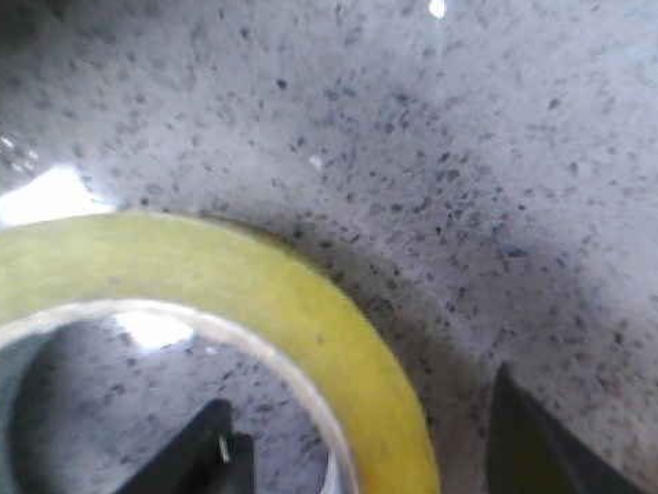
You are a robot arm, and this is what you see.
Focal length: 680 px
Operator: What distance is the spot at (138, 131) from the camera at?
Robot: Depth: 16.0 cm.
